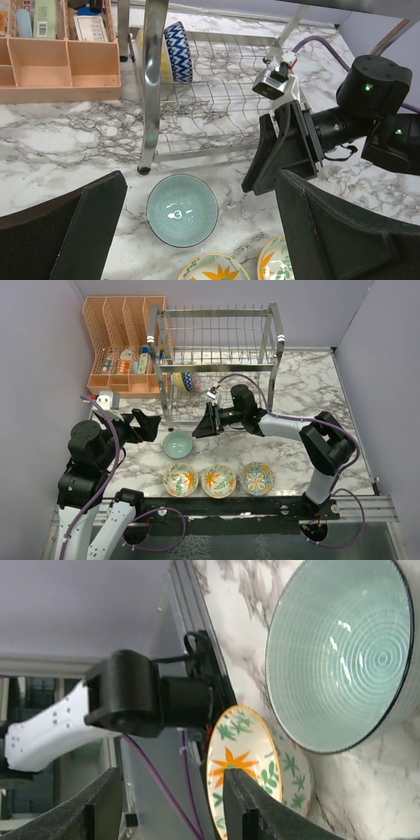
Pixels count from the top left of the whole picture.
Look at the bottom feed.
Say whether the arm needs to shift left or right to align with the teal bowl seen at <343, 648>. Confirmed: right.
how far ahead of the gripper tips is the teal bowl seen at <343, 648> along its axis Roughly 0.113 m ahead of the tips.
